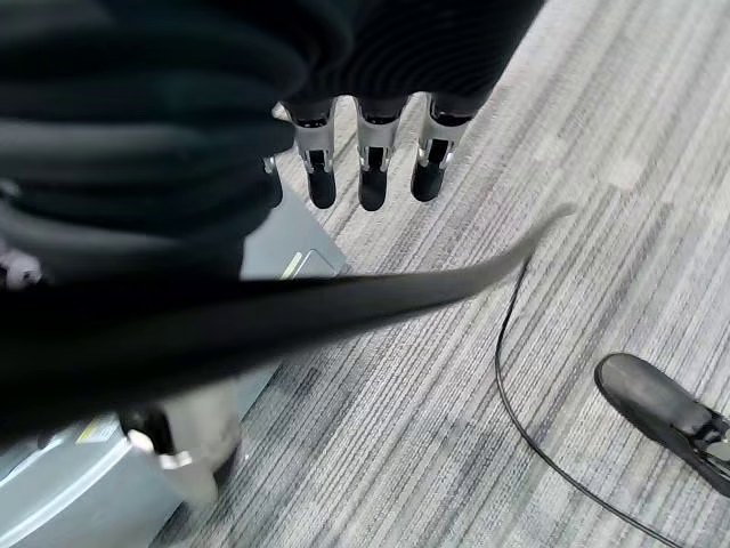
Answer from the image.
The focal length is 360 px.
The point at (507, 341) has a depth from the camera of 510 mm.
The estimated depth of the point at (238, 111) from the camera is 48 mm.
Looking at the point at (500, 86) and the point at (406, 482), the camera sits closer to the point at (406, 482).
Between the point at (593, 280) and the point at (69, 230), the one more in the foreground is the point at (69, 230).
